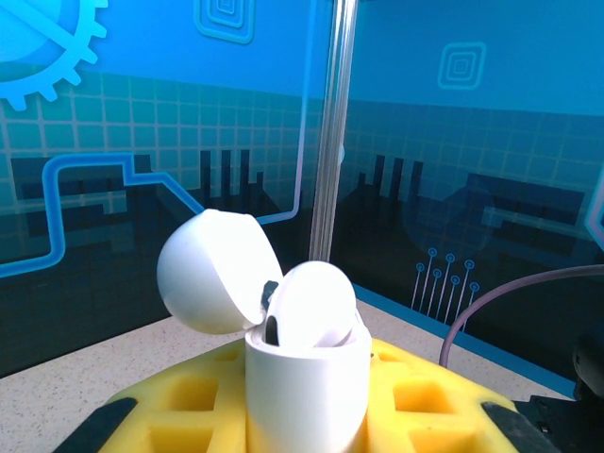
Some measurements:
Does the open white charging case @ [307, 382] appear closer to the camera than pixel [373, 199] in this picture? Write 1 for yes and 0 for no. 1
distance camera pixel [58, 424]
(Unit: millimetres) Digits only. 429
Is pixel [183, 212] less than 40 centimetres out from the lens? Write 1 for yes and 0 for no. 0
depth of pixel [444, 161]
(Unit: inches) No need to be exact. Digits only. 27
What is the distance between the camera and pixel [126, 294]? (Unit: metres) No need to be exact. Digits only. 0.60
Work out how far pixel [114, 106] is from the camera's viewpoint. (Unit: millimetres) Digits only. 513
